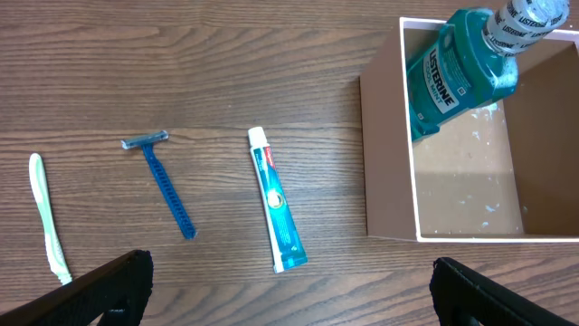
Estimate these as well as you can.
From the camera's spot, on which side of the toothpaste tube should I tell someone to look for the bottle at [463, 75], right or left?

right

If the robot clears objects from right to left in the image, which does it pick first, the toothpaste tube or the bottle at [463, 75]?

the bottle

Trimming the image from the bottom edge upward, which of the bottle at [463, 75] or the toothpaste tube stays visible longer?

the bottle

